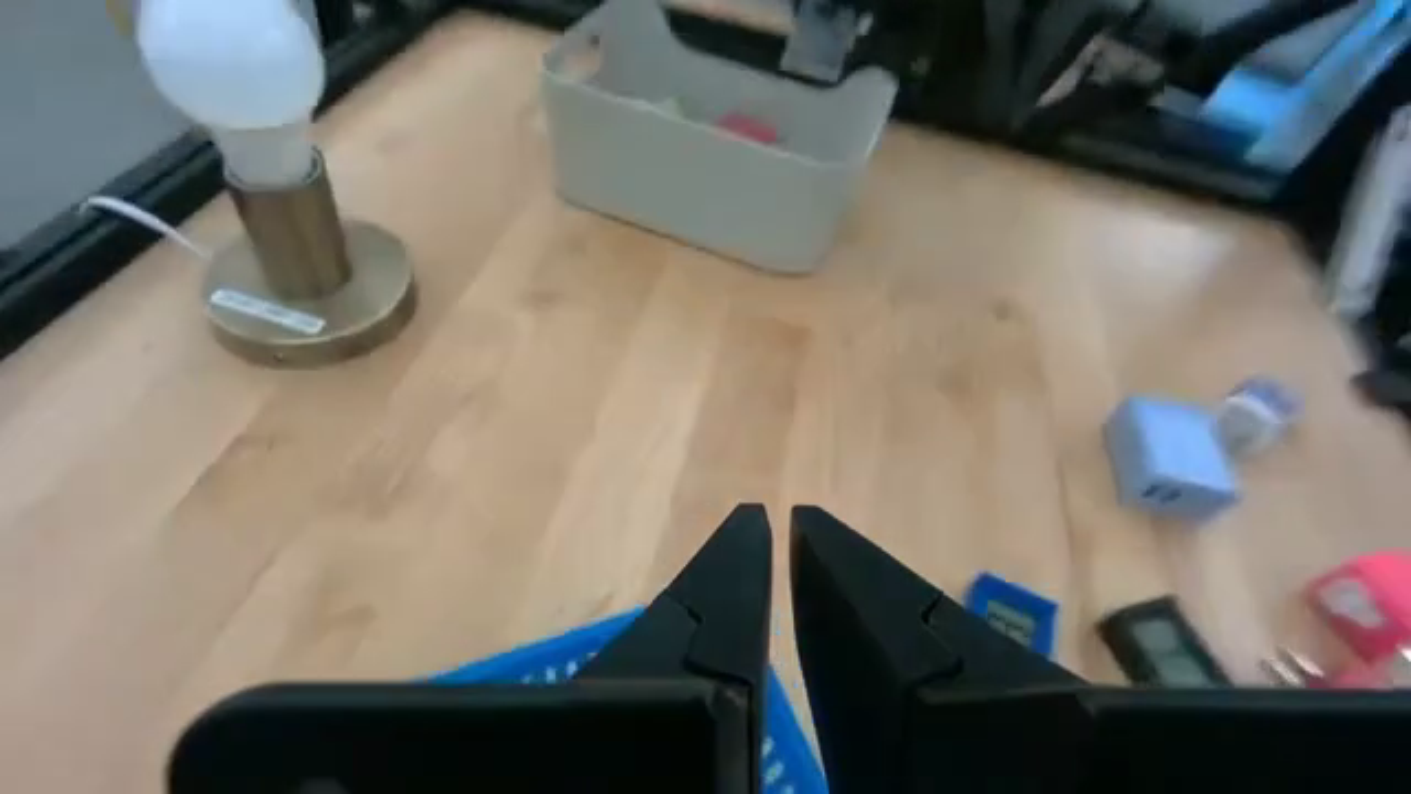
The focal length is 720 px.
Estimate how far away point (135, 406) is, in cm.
31.1
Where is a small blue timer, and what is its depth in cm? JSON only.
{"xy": [1017, 609], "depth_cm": 30.0}
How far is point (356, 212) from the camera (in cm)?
41.8
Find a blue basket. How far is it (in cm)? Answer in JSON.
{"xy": [541, 662], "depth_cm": 21.3}
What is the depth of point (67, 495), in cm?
28.1
